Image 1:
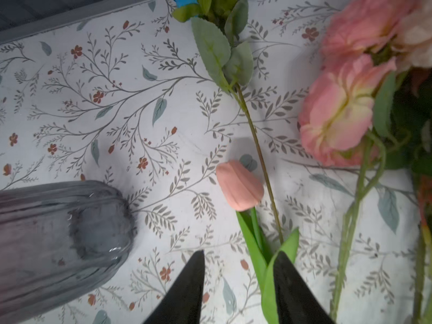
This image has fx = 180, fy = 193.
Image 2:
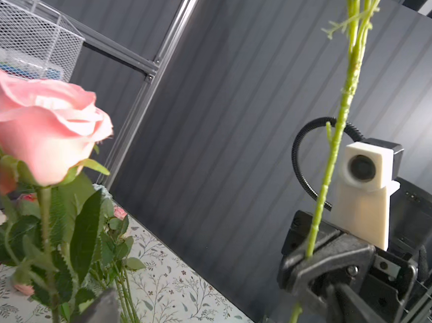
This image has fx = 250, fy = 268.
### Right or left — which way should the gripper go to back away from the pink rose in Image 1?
Left

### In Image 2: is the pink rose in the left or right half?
Left

